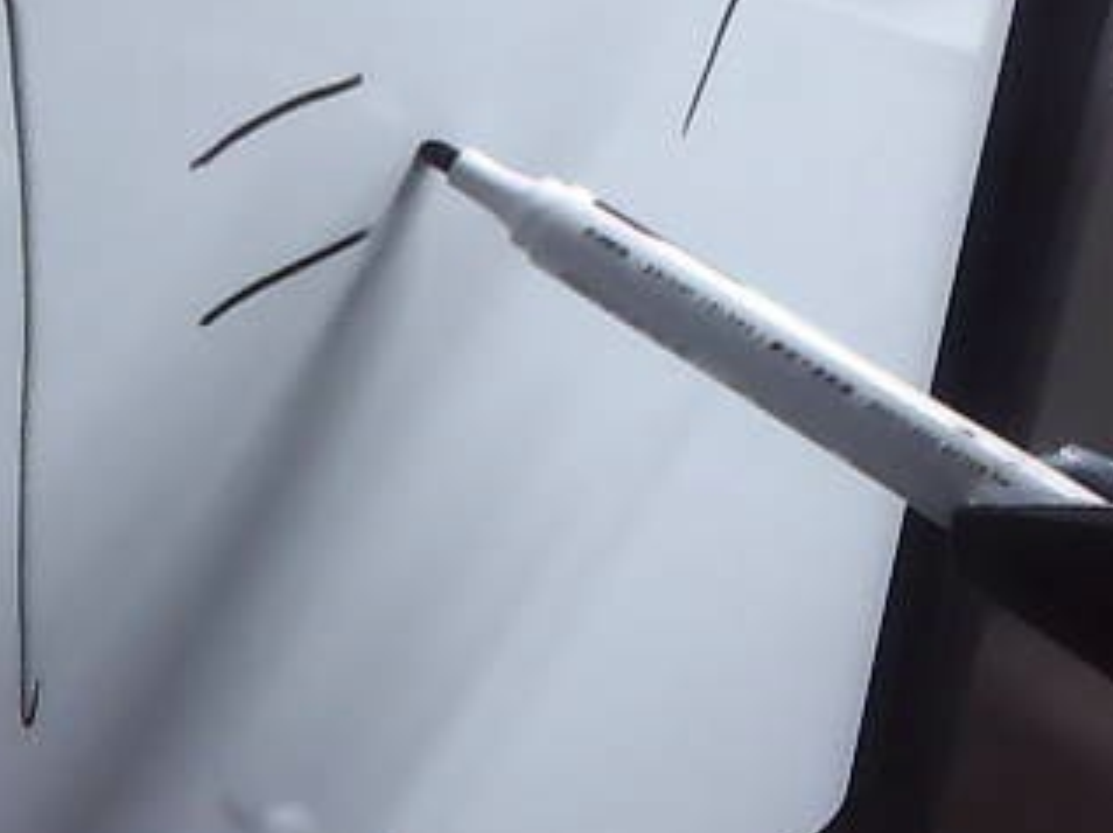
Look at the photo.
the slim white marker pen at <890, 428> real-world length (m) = 0.109
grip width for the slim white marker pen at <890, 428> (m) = 0.014
